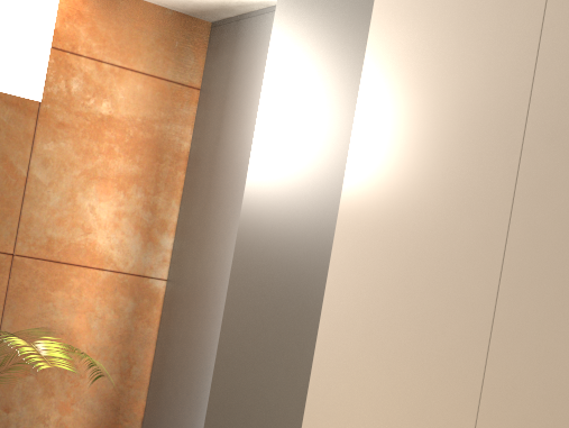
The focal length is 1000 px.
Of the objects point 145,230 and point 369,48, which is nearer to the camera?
point 369,48

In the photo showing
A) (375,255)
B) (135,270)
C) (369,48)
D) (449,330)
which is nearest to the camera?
(449,330)

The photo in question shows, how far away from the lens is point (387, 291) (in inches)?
127

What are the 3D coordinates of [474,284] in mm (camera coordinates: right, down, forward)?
(549, 207, 2924)

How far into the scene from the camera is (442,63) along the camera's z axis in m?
3.22

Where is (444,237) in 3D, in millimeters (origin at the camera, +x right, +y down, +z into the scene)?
(486, 73, 3061)

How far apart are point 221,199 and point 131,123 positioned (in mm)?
608

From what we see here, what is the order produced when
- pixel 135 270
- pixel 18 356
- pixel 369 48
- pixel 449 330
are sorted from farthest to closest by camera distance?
1. pixel 135 270
2. pixel 18 356
3. pixel 369 48
4. pixel 449 330

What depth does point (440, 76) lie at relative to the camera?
3.22 m

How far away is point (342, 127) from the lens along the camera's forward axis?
389 cm

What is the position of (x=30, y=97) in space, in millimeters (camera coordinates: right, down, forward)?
(-1202, -553, 4684)

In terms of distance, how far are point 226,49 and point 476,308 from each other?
238cm

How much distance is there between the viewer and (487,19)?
3091mm

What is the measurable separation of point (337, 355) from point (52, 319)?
1769mm

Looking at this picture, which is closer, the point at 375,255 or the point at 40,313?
the point at 375,255

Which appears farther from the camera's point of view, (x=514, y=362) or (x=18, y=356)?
(x=18, y=356)

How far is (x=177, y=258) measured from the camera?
16.0 ft

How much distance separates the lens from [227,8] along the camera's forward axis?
474 cm

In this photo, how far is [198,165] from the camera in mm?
4886

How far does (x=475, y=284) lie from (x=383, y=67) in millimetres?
916

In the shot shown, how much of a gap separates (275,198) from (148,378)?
1363mm

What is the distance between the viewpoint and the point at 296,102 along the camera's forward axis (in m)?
4.09

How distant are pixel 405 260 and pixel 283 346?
90 cm
